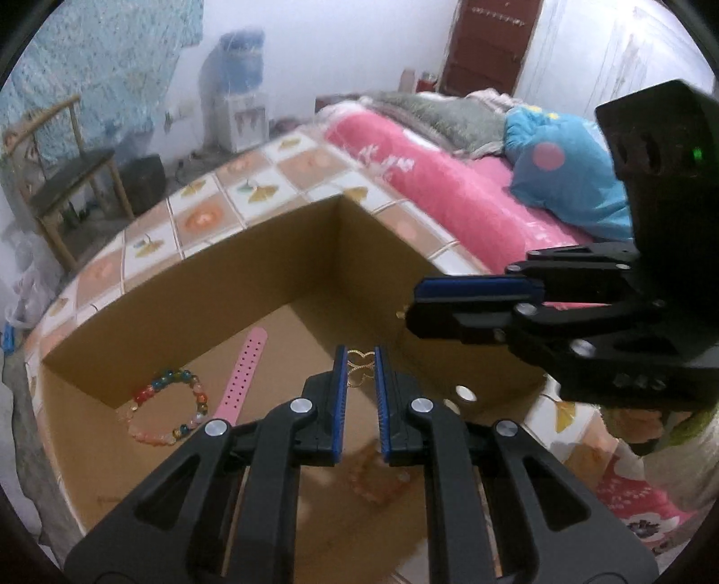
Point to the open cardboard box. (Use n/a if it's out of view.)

x=252, y=252

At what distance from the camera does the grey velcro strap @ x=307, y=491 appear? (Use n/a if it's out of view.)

n/a

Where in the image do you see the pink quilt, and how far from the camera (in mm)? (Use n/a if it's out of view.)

x=450, y=189, 419mm

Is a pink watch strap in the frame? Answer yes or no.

Yes

